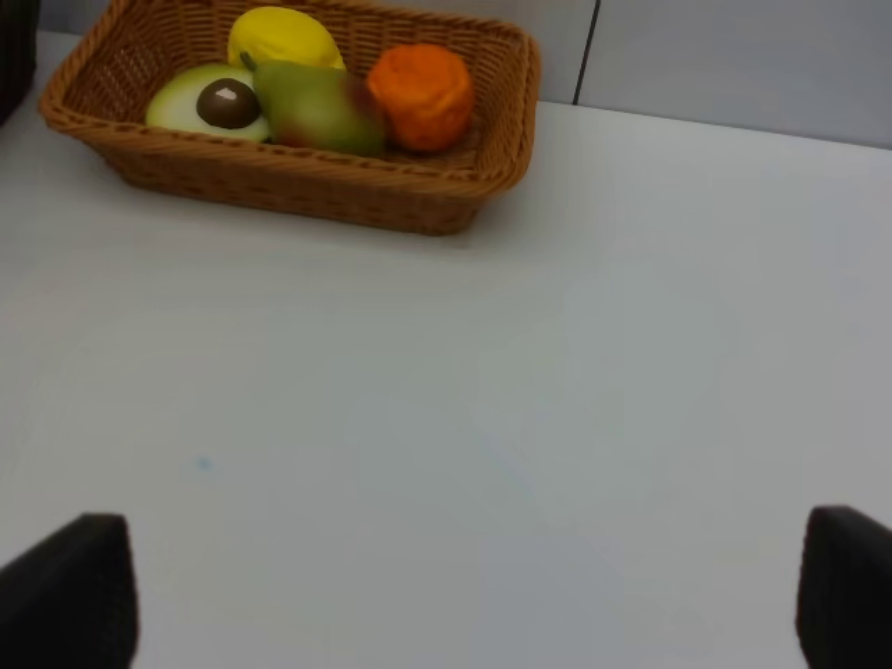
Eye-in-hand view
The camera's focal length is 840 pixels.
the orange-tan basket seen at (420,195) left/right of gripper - left
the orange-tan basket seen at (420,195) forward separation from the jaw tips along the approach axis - 38.7 cm
